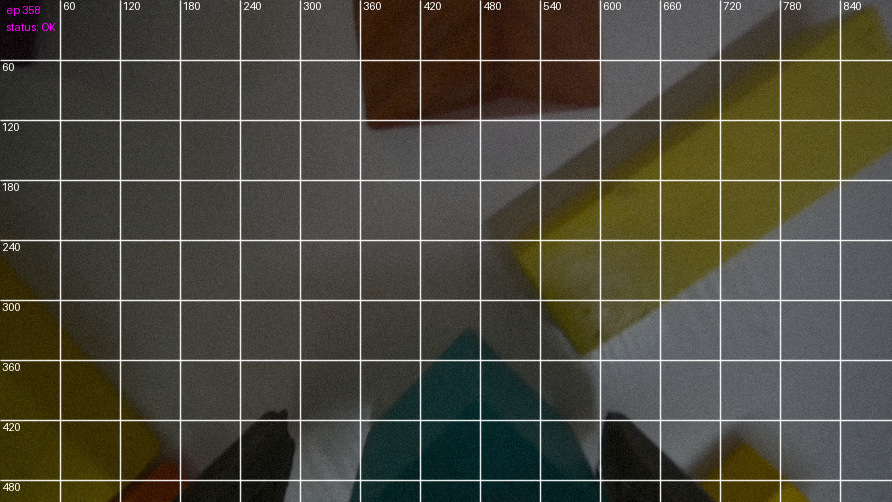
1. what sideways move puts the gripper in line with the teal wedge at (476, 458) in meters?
Right by 0.006 meters.
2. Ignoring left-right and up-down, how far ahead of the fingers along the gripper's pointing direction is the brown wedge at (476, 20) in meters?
0.012 meters.
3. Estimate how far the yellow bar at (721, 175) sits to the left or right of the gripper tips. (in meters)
Right by 0.061 meters.
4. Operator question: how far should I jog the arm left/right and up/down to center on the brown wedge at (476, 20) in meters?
Right by 0.006 meters, then up by 0.090 meters.
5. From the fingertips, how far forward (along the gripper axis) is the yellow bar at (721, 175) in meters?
0.013 meters.
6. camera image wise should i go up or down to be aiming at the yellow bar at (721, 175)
Up.
